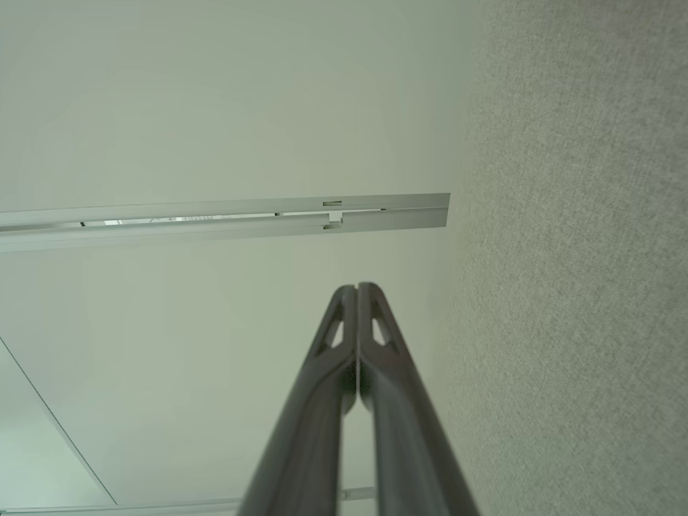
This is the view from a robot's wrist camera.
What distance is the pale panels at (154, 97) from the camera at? 63.3 cm
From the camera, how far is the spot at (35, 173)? 68.5 cm
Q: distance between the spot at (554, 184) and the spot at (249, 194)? 59.8 cm
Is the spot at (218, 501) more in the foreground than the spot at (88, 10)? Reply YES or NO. NO
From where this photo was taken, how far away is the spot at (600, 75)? 17.2 cm
